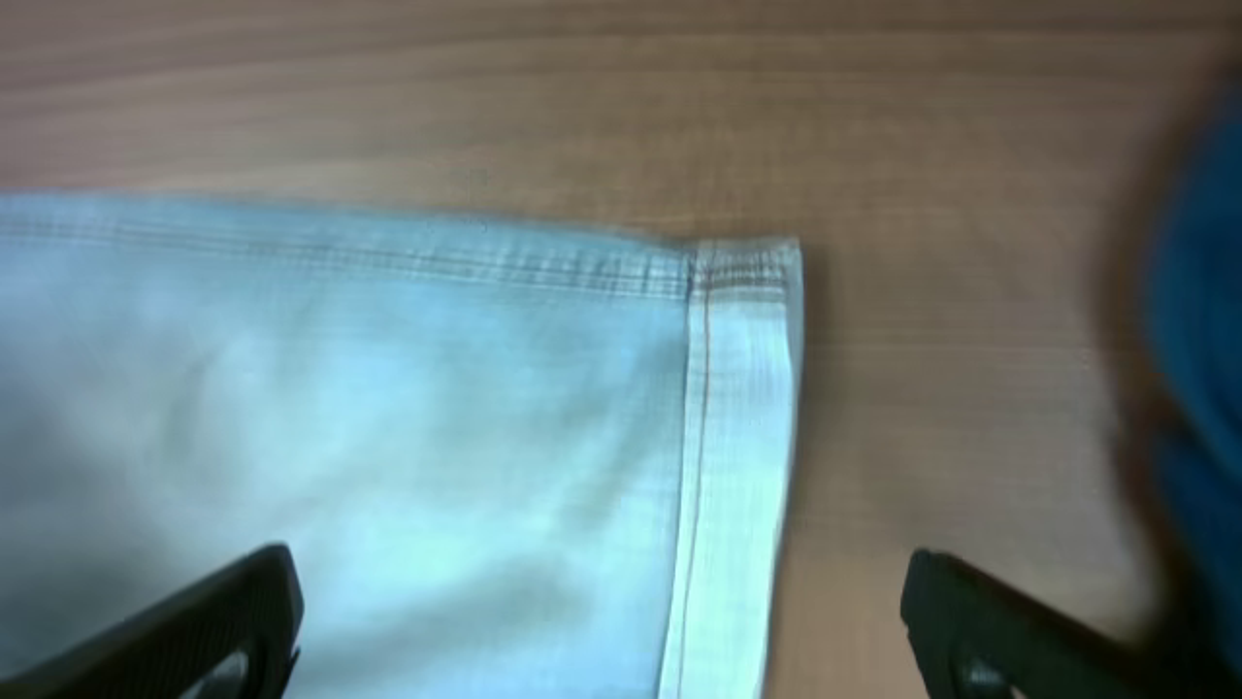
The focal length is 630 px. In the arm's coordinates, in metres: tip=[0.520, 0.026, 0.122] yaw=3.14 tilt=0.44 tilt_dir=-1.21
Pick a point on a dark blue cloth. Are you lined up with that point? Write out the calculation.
Dark blue cloth: at (1196, 265)
Where the gripper would land: (676, 440)
Error right in the image ≈ 0.149 m
Error up in the image ≈ 0.058 m
Image right, in the arm's axes = (cos(yaw), sin(yaw)) = (cos(3.14), sin(3.14)) = (-1.000, 0.002)
Image up, in the arm's axes = (-sin(yaw), cos(yaw)) = (-0.002, -1.000)
Move = error right × image right + error up × image up = 0.149 × (-1.000, 0.002) + 0.058 × (-0.002, -1.000) = (-0.149, -0.058) m
Target = tip + move = (0.520, 0.026) + (-0.149, -0.058) = (0.371, -0.032) m
Length of the move = √((-0.149)² + (-0.058)²) = 0.160 m
Lined up (within 0.02 m)? 0.160 ≥ 0.02, so no
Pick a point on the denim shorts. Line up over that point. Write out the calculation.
Denim shorts: at (468, 400)
Where the gripper would land: (676, 440)
Error right in the image ≈ -0.079 m
Error up in the image ≈ 0.012 m
Image right, in the arm's axes = (cos(yaw), sin(yaw)) = (cos(3.14), sin(3.14)) = (-1.000, 0.002)
Image up, in the arm's axes = (-sin(yaw), cos(yaw)) = (-0.002, -1.000)
Move = error right × image right + error up × image up = -0.079 × (-1.000, 0.002) + 0.012 × (-0.002, -1.000) = (0.079, -0.012) m
Target = tip + move = (0.520, 0.026) + (0.079, -0.012) = (0.599, 0.014) m
Length of the move = √(0.079² + (-0.012)²) = 0.080 m
Already lined up (within 0.02 m)? 0.080 ≥ 0.02, so no
